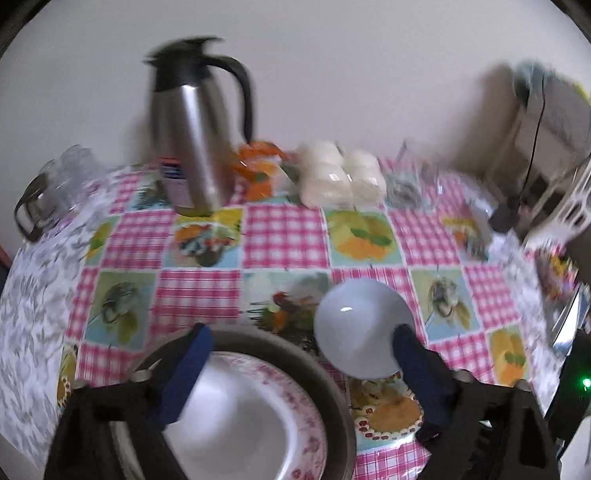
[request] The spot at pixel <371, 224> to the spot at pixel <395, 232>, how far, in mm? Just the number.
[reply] 45
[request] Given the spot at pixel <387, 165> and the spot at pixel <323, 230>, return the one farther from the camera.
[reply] spot at pixel <387, 165>
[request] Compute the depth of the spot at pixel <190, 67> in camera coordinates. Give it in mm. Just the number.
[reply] 220
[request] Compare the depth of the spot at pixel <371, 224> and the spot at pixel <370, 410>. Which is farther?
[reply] spot at pixel <371, 224>
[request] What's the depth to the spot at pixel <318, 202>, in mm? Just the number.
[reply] 389
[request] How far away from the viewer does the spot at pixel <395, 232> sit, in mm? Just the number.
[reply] 383
